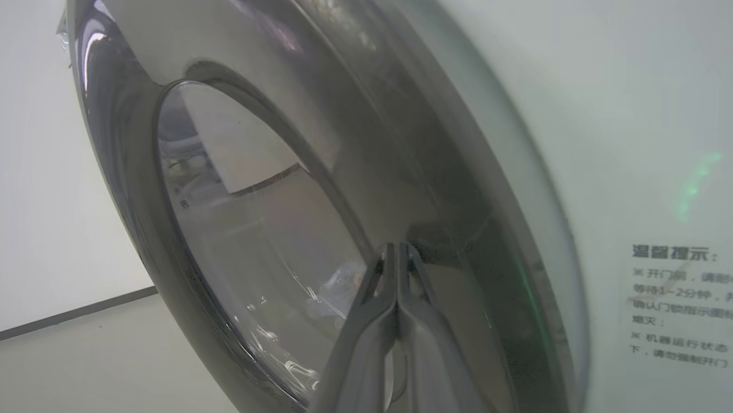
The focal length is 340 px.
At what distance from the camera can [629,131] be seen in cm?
9.3

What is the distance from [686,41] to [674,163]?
1.24 inches

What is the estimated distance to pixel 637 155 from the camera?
0.092m

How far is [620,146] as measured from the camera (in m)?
0.095

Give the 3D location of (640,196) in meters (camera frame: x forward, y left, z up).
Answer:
(0.092, -0.081, 0.003)

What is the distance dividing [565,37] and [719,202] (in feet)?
0.206

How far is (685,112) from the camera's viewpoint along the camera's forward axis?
3.30 inches

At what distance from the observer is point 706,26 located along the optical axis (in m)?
0.076

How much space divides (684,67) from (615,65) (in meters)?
0.016

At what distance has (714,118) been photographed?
0.263 feet

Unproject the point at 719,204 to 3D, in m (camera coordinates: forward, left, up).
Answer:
(0.082, -0.095, 0.001)

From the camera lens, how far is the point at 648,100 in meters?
0.088

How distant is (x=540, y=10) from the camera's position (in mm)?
98

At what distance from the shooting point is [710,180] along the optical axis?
3.25 inches

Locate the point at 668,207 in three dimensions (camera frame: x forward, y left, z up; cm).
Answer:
(8.8, -8.5, 0.0)

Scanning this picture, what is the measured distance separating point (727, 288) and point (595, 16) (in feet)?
0.283
